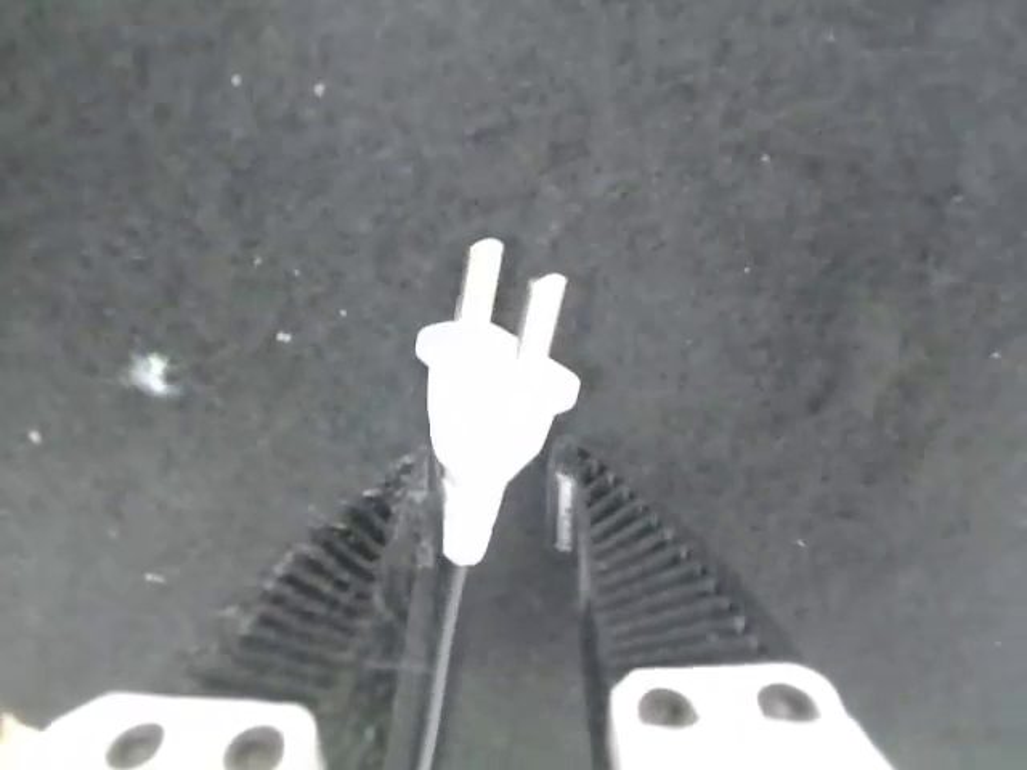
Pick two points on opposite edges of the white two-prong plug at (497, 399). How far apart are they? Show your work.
Real span ≈ 2.4 cm
Opposite edges: (427, 409), (578, 388)
Span in pixels = √((578 - 427)² + (409 - 388)²) = 152 px
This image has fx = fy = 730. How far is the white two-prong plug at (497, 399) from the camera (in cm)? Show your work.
Depth = focal length · real span / span in pixels = 730 · 2.4 / 152 = 11.5 cm
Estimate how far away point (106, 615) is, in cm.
12.6
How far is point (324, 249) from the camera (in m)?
0.108
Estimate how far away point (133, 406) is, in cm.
11.4
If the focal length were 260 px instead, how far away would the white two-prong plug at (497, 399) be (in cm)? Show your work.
Depth = focal length · real span / span in pixels = 260 · 2.4 / 152 = 4.1 cm
